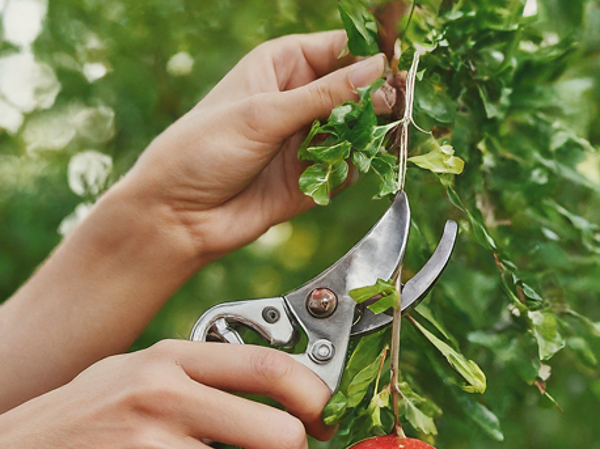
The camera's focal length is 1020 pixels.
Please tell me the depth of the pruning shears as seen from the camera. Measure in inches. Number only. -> 17
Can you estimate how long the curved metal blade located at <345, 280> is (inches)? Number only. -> 3
